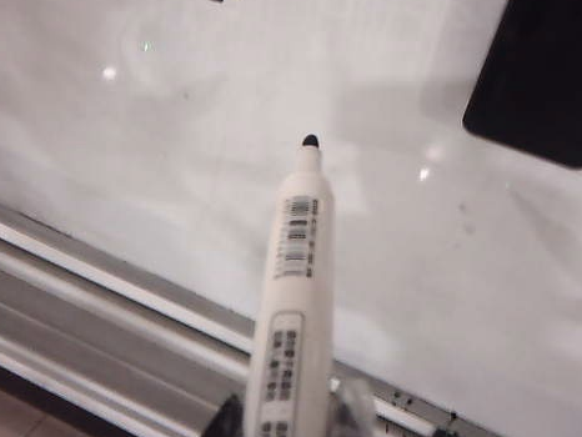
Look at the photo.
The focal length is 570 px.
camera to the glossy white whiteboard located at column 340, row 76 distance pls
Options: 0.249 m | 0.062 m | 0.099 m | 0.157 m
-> 0.249 m
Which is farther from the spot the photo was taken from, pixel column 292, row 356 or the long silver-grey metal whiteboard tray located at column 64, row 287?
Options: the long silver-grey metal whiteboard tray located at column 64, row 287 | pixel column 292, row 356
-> the long silver-grey metal whiteboard tray located at column 64, row 287
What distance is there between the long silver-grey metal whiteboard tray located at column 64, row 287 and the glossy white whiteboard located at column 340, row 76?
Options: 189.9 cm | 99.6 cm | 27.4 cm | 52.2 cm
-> 27.4 cm
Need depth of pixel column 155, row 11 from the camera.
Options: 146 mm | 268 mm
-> 268 mm
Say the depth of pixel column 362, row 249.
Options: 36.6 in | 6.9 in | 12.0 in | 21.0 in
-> 12.0 in
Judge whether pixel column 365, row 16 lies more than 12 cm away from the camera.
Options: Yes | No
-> Yes
